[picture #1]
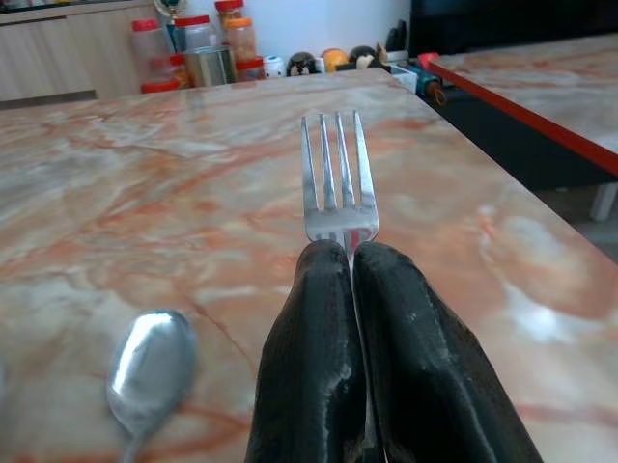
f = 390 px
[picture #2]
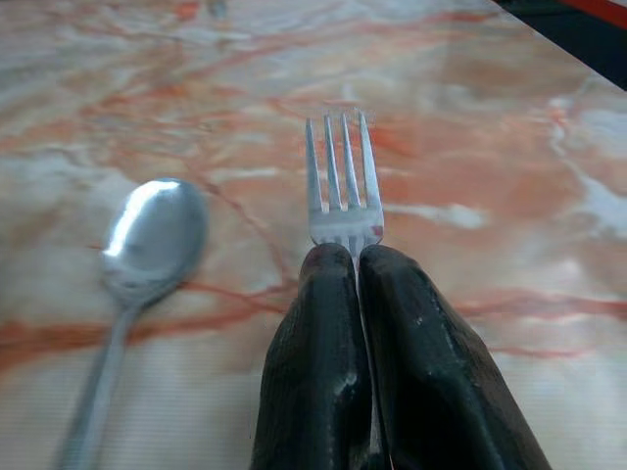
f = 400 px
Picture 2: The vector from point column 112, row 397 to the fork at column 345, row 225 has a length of 4 inches.
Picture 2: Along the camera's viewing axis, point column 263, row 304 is 6 inches out.
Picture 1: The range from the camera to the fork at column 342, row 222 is 5 inches.
